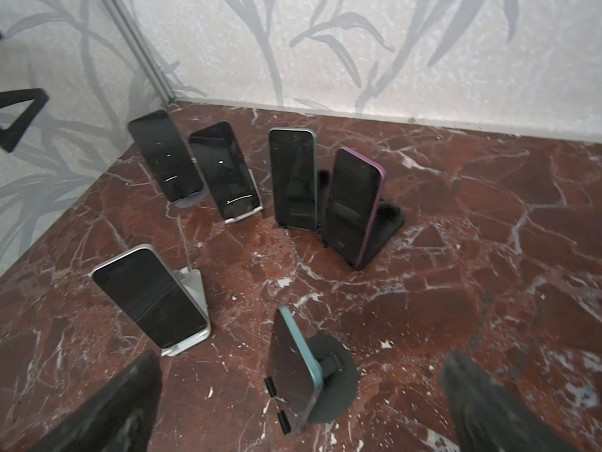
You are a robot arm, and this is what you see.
Q: The black phone at (214, 144), left or right of the fingertips, and how much, in m? Digits only. Use signs: + is right.
A: -0.127
Q: Measure the sideways offset of the silver phone at (144, 288) from the jaws. (Unit: m) Digits only. Count right as positive.
A: -0.177
Q: how far ahead of the gripper tips is the black phone at (214, 144) along its axis
(Unit: m) Digits only.
A: 0.378
